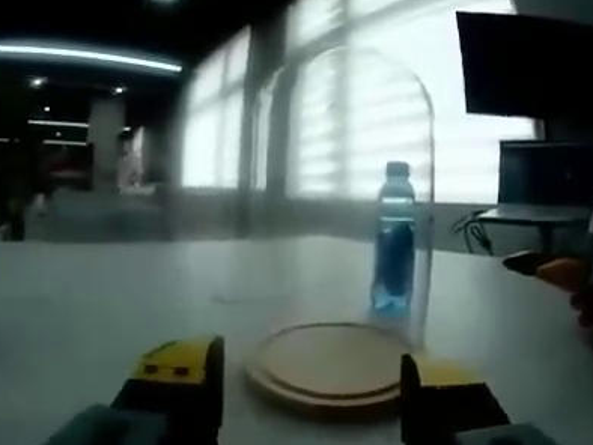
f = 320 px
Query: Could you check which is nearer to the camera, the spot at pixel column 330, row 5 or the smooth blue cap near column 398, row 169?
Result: smooth blue cap near column 398, row 169
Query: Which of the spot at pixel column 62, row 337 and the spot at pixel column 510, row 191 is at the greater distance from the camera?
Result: spot at pixel column 510, row 191
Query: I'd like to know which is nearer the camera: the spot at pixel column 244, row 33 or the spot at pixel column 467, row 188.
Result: spot at pixel column 467, row 188
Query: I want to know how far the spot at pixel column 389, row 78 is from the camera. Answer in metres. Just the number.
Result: 1.51
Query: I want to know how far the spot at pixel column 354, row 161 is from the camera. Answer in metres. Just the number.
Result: 1.73
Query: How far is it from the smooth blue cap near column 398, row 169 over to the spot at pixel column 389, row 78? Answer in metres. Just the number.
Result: 1.33
